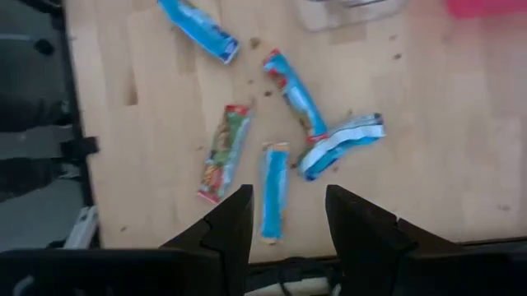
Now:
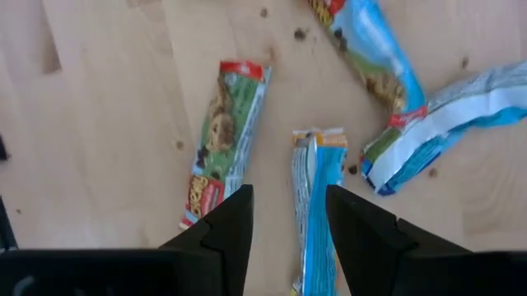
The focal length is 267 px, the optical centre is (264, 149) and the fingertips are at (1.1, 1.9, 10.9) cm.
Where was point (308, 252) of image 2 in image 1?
[265, 205]
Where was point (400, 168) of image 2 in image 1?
[313, 164]
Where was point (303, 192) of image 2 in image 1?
[265, 173]
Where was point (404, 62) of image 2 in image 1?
[313, 112]
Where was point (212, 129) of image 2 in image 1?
[220, 139]
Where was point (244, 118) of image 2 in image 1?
[236, 135]
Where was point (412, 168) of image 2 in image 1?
[321, 165]
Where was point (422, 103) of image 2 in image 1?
[325, 131]
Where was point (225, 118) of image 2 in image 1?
[226, 134]
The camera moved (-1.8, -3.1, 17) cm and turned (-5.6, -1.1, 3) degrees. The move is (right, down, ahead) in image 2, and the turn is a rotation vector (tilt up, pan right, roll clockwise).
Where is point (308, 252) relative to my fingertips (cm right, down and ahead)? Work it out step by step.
Same point in image 1: (265, 205)
Lens distortion: small
Without the rotation = (265, 205) rotated by (5.6, 1.1, -3) degrees = (272, 178)
Parallax in y = 178 - 252 = -74 px
Pixels from centre = 178 - 149 = 29 px
Depth = (focal length · move down - pixels from centre · move ahead) / parallax = (267 · (-3.1) - 29 · 17) / (-74) = (-827.7 - 493) / (-74) = -1320.7 / (-74) = 17.8 cm
Right of the camera = (x - centre x) · depth / focal length = (308 - 264) · 17.8 / 267 = 2.9 cm
Down from the camera = (y - centre y) · depth / focal length = (252 - 149) · 17.8 / 267 = 6.9 cm
From the fingertips = (right, down, depth) - fingertips = (2.9, 6.9, 17.8) - (1.1, 1.9, 10.9) = (1.8, 5.0, 6.9) cm
Between the fingers? no
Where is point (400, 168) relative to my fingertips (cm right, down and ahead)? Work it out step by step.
Same point in image 1: (313, 164)
Lens distortion: small
Without the rotation = (313, 164) rotated by (5.6, 1.1, -3) degrees = (318, 135)
Parallax in x = 318 - 400 = -82 px
Pixels from centre = 318 - 264 = 54 px
Depth = (focal length · move right - pixels from centre · move ahead) / parallax = (267 · (-1.8) - 54 · 17) / (-82) = (-480.6 - 918) / (-82) = -1398.6 / (-82) = 17.1 cm
Right of the camera = (x - centre x) · depth / focal length = (400 - 264) · 17.1 / 267 = 8.7 cm
Down from the camera = (y - centre y) · depth / focal length = (168 - 149) · 17.1 / 267 = 1.2 cm
From the fingertips = (right, down, depth) - fingertips = (8.7, 1.2, 17.1) - (1.1, 1.9, 10.9) = (7.6, -0.7, 6.2) cm
Between the fingers? no
